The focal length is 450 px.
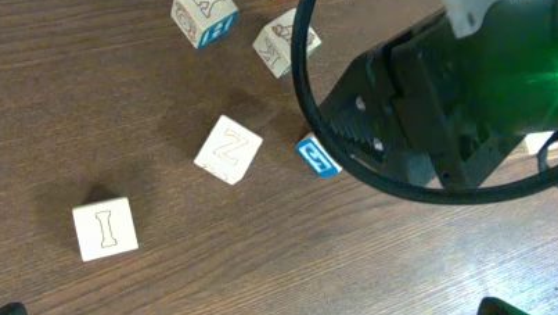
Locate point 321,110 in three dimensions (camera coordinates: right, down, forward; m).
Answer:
(0.023, -0.026, 0.251)

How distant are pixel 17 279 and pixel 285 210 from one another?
0.562ft

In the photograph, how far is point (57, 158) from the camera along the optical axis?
10.68 inches

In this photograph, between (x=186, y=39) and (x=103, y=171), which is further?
(x=186, y=39)

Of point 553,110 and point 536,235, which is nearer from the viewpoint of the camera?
point 553,110

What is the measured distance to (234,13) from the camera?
0.967ft

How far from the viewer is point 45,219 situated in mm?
262

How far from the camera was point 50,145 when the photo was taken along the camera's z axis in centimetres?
27.2

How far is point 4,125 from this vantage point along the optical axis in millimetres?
266

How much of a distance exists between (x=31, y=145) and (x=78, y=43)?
0.073 meters

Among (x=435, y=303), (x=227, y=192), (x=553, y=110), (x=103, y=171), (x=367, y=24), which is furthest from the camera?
(x=367, y=24)

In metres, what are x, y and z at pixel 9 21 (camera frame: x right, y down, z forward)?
(-0.173, -0.087, 0.278)

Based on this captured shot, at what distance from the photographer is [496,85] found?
0.586 feet

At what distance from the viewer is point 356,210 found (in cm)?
32.6

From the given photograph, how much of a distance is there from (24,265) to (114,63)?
0.453 ft

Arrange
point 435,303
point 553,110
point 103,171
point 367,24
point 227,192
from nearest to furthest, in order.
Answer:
point 553,110, point 103,171, point 227,192, point 435,303, point 367,24

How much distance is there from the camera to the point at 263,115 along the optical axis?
31.9 centimetres

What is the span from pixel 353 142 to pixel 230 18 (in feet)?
0.413

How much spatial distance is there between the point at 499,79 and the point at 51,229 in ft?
0.815

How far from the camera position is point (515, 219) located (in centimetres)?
36.8

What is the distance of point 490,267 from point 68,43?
346 millimetres

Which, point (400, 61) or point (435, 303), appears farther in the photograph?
point (435, 303)

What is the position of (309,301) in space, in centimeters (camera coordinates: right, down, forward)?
(2.0, 9.7, 30.3)
